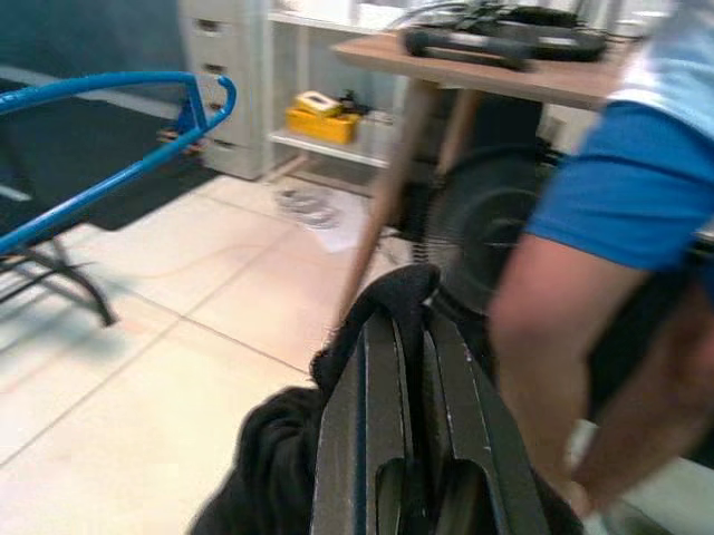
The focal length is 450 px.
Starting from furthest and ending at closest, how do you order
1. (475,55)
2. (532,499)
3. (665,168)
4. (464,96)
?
(464,96)
(475,55)
(665,168)
(532,499)

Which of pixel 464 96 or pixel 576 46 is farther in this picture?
pixel 464 96

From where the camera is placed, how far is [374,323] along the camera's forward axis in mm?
89

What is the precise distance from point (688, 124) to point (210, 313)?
3.471 ft

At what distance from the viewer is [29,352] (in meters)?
1.092

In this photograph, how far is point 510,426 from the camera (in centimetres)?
7.4

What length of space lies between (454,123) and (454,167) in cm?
49.8

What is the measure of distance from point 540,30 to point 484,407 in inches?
35.71

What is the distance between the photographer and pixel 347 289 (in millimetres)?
983

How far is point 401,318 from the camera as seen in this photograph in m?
0.090

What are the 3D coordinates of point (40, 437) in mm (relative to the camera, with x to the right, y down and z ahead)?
(-637, 353, 905)

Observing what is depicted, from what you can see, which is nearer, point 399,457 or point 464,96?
point 399,457

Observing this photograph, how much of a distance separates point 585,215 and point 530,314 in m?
0.117

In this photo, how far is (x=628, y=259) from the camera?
1.498 ft

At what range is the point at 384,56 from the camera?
0.717 meters

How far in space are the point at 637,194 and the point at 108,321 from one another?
1.129 metres

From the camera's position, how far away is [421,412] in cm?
7.8

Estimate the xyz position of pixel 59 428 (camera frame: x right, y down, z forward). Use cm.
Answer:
(-60.8, 34.0, 91.9)

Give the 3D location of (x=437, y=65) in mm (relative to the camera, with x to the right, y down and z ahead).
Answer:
(122, -301, 693)

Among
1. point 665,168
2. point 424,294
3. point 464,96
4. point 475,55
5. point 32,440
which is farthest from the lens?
point 464,96

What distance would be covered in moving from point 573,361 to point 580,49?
0.559 m

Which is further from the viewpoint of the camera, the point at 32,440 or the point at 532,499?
the point at 32,440

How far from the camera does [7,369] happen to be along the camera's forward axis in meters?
1.051
